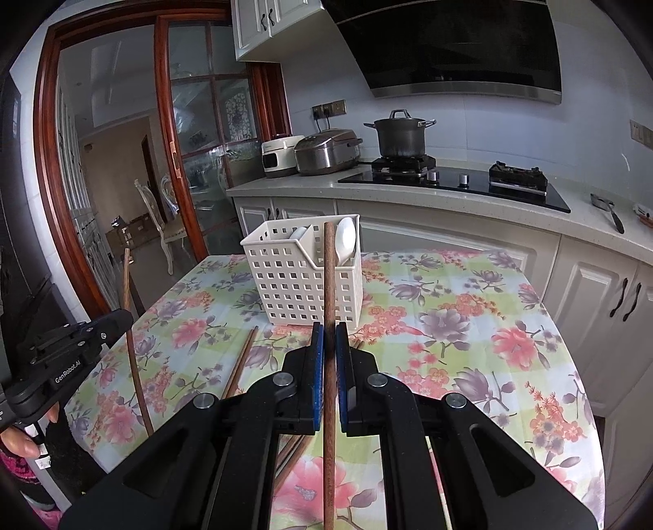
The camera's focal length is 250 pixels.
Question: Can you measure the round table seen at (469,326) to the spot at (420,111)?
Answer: 111.3 cm

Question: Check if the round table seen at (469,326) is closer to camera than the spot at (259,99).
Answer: Yes

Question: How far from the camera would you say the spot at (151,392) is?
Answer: 27.6 cm

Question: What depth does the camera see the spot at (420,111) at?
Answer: 99.4 cm

